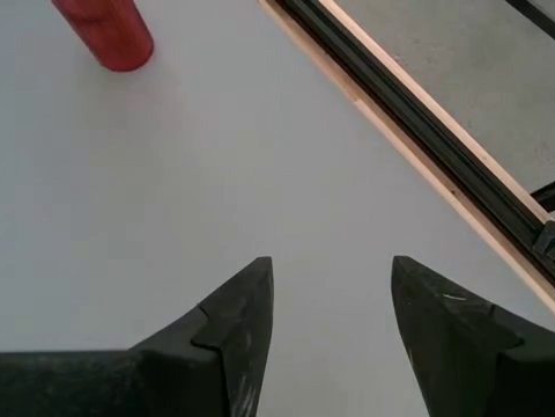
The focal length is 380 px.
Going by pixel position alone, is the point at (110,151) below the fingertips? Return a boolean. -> False.
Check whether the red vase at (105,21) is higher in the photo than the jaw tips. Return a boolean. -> True.
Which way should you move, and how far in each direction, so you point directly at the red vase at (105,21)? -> Relative to where the gripper currently aims, the red vase at (105,21) lies 15.7 centimetres to the left and 9.0 centimetres up.
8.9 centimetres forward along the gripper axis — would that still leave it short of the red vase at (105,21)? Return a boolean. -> true
